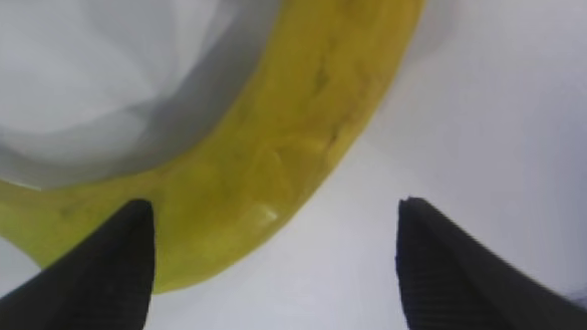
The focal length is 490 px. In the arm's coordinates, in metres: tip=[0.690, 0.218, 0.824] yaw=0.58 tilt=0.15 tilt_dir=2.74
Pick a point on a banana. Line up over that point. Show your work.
Banana: at (316, 84)
Spot straight below the gripper: (277, 223)
Gap right in the image ≈ 0.009 m
Gap up in the image ≈ 0.036 m
Image right, in the arm's axes = (cos(yaw), sin(yaw)) = (cos(0.58), sin(0.58)) = (0.836, 0.548)
Image up, in the arm's axes = (-sin(yaw), cos(yaw)) = (-0.548, 0.836)
Move = gap right × image right + gap up × image up = 0.009 × (0.836, 0.548) + 0.036 × (-0.548, 0.836) = (-0.012, 0.035) m
Target = tip + move = (0.690, 0.218) + (-0.012, 0.035) = (0.678, 0.253) m
Length of the move = √((-0.012)² + 0.035²) = 0.037 m
Already lined up (within 0.02 m)? 0.037 ≥ 0.02, so no
